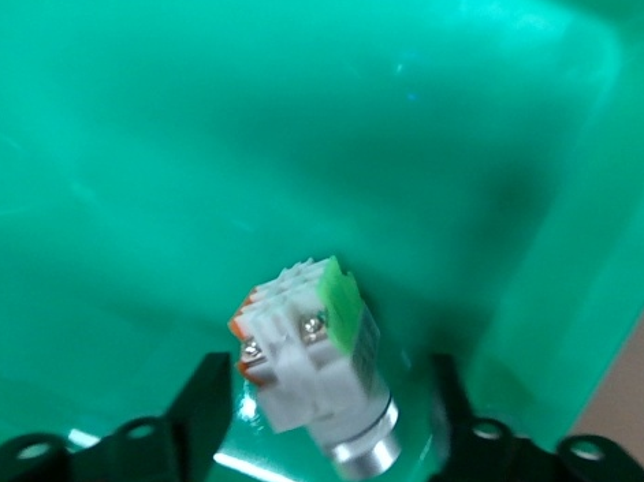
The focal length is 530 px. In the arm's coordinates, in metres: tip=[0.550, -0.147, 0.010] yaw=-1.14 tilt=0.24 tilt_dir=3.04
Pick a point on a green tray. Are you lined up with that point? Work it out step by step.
Green tray: at (472, 71)
Going straight down, the gripper lands at: (329, 379)
Gap right in the image ≈ 0.041 m
Gap up in the image ≈ 0.092 m
Image right, in the arm's axes = (cos(yaw), sin(yaw)) = (cos(-1.14), sin(-1.14)) = (0.418, -0.909)
Image up, in the arm's axes = (-sin(yaw), cos(yaw)) = (0.909, 0.418)
Move = gap right × image right + gap up × image up = 0.041 × (0.418, -0.909) + 0.092 × (0.909, 0.418) = (0.101, 0.001) m
New position = tip + move = (0.550, -0.147) + (0.101, 0.001) = (0.651, -0.146) m
Length of the move = √(0.101² + 0.001²) = 0.101 m
Lined up (within 0.02 m)? 0.101 ≥ 0.02, so no
